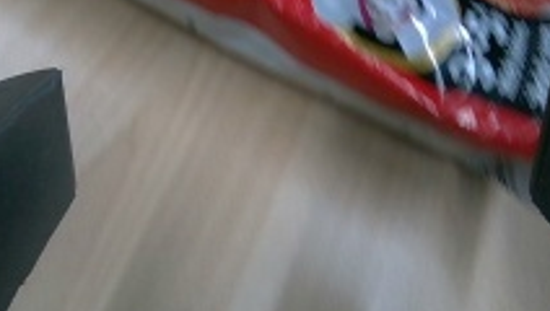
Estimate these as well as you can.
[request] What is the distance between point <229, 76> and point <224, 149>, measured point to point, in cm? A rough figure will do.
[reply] 2 cm
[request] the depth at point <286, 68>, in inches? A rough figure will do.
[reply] 6 in
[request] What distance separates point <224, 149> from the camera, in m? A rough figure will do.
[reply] 0.15 m
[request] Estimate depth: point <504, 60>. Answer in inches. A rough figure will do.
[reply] 5 in
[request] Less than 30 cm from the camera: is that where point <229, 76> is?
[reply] yes
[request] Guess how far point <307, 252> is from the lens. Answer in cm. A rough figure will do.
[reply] 14 cm
